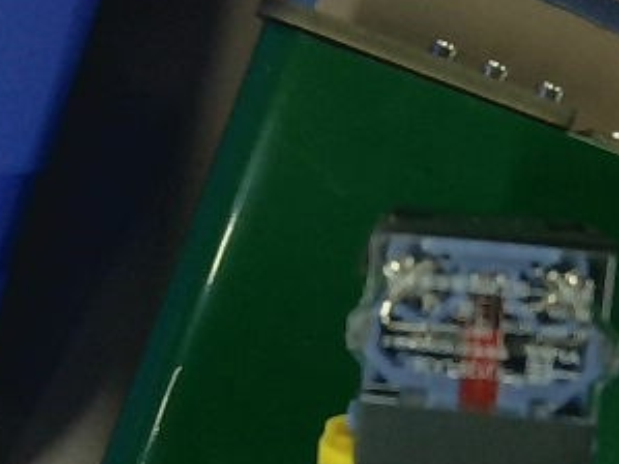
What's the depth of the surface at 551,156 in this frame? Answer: 0.226 m
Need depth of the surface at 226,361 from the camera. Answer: 0.235 m
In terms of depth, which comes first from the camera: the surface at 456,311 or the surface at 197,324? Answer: The surface at 456,311
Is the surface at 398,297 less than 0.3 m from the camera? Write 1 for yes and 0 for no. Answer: 1
